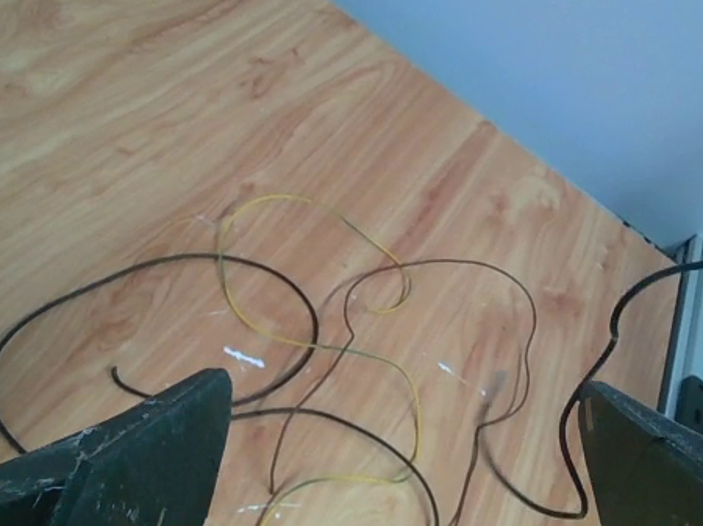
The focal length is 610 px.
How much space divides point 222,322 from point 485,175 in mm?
300

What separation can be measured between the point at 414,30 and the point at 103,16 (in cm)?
32.0

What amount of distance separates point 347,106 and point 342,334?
0.228m

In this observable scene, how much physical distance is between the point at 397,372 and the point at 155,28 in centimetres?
33.1

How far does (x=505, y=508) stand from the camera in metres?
0.381

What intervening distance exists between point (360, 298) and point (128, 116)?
0.673ft

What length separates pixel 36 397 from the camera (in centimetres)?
32.0

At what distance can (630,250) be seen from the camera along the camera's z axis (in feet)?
1.958

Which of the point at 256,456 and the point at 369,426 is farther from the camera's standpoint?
the point at 369,426

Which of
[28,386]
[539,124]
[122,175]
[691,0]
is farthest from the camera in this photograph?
[539,124]

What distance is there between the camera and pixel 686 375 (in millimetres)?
524

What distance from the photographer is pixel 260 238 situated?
0.431 m

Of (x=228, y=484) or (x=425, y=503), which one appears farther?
(x=425, y=503)

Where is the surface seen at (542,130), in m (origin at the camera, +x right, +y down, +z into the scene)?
(0.213, -0.148, 0.676)

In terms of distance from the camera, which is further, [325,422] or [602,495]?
[325,422]

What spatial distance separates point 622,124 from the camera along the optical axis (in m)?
0.629

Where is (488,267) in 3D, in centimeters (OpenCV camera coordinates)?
(11.4, 0.4, 50.2)

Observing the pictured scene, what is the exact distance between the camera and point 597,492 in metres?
0.125

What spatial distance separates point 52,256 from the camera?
36.7cm

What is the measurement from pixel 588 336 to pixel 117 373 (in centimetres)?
36.7

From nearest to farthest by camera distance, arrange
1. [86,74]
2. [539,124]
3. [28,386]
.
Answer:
[28,386], [86,74], [539,124]

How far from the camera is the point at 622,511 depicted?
0.110 m

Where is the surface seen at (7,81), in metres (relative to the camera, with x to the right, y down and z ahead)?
(-0.223, -0.117, 0.426)
